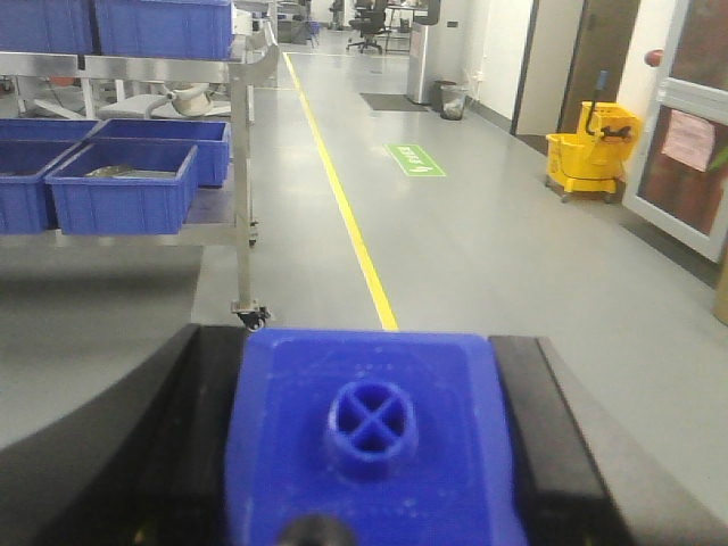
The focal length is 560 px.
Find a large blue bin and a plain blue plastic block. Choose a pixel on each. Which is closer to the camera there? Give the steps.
Large blue bin: pixel (34, 25), depth ≈ 136.1 cm
Plain blue plastic block: pixel (375, 431), depth ≈ 7.6 cm
Comparison: 7.6 < 136.1
Closer: plain blue plastic block
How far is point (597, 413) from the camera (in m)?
0.086
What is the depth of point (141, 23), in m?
1.398
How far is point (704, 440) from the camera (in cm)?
157.2
